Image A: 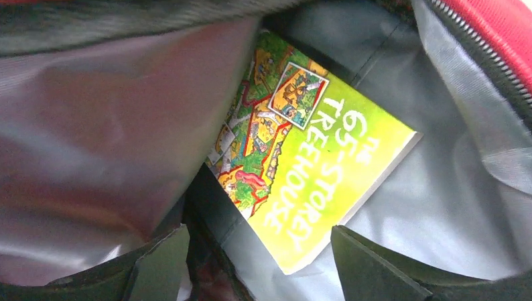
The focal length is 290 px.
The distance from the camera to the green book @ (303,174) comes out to 0.210 m.
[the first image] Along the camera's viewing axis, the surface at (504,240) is 0.164 m out.
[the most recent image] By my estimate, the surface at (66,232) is 0.152 m from the camera.
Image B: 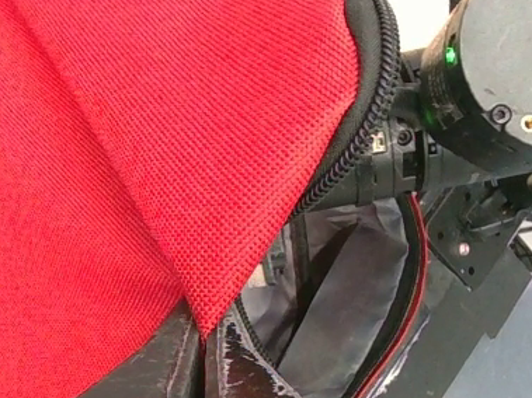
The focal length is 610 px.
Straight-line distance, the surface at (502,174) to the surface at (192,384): 0.140 m.
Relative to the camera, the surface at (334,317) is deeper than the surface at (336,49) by 0.231 m.
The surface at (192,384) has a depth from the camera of 0.089 m.
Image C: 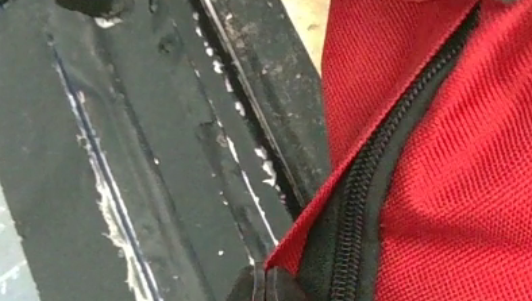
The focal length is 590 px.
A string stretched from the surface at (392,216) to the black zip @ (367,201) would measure 0.007 m.
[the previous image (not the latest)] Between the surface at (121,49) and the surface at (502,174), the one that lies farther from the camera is the surface at (502,174).
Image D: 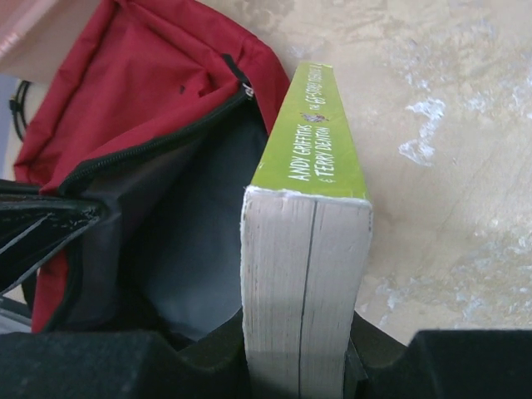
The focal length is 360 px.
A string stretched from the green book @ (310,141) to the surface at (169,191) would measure 0.355 m.
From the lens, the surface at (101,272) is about 0.299 m away.
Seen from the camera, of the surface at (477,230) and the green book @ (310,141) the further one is the surface at (477,230).
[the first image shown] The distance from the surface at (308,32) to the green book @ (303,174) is 0.109 m.
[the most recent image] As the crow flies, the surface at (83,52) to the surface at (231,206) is 0.271 m.
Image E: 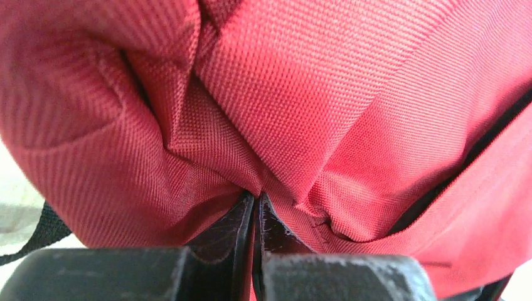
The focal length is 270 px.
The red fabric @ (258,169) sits 0.114 m from the camera.
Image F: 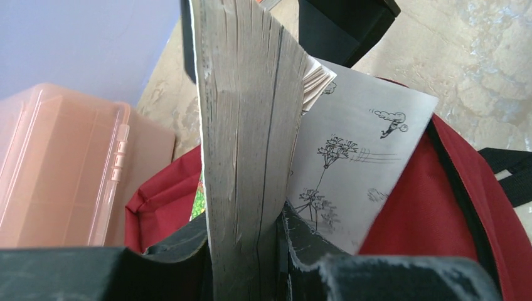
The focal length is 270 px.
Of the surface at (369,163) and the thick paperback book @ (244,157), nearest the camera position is the thick paperback book @ (244,157).
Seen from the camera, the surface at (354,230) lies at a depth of 0.196 m.
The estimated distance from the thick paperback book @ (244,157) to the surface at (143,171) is 0.385 m.
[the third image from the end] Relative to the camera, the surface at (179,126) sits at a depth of 0.276 m.
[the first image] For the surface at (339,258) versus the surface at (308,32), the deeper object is the surface at (308,32).
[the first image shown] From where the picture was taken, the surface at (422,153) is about 0.185 m away.
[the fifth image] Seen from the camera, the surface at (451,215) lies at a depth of 0.167 m.
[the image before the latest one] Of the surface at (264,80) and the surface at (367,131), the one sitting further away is the surface at (367,131).
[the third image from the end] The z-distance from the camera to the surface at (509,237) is 0.258 m.
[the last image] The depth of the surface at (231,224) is 0.087 m.
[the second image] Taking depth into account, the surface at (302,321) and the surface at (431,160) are 0.176 m apart.
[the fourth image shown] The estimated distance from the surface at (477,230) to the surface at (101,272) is 0.302 m.
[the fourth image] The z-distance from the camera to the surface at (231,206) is 0.384 m.
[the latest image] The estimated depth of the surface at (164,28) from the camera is 0.599 m.
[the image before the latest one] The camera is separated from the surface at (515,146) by 0.161 m.
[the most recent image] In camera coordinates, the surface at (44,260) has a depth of 0.032 m.
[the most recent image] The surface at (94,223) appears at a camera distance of 0.354 m.
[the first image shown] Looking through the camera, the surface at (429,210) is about 0.185 m away.
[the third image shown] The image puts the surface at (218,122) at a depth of 0.209 m.
